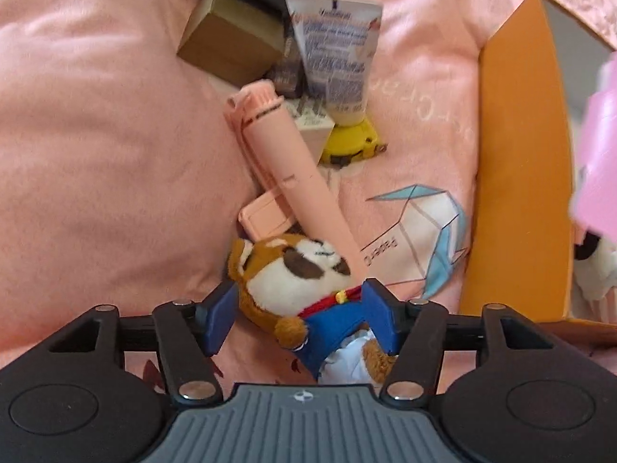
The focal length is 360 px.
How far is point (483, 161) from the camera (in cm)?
28.7
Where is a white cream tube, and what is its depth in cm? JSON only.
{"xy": [336, 48], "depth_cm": 20.7}
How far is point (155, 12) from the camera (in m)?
0.19
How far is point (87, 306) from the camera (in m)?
0.12
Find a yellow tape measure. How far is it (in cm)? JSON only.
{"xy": [348, 143], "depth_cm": 26.8}
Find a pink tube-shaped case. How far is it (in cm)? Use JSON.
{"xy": [289, 166], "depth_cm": 21.6}
